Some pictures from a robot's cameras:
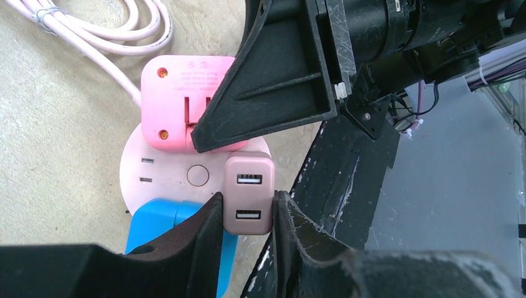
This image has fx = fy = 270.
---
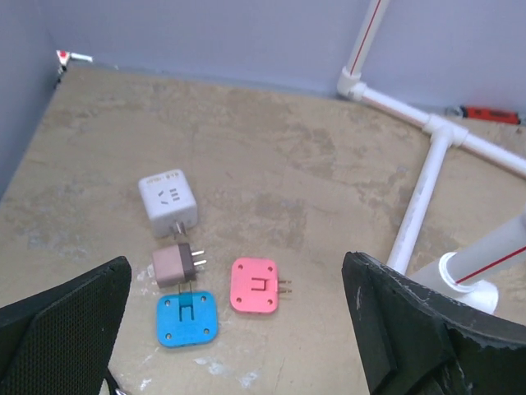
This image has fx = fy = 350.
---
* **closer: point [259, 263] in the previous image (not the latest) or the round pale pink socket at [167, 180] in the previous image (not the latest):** the round pale pink socket at [167, 180] in the previous image (not the latest)
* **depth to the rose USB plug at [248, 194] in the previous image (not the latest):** 13.1cm
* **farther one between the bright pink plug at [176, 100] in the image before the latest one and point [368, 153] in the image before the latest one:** point [368, 153] in the image before the latest one
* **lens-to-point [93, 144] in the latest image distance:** 50.4cm
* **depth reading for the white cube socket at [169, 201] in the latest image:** 40.7cm
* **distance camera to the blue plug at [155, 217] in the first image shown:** 15.4cm
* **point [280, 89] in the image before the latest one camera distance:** 14.8cm
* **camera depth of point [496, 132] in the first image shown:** 61.7cm
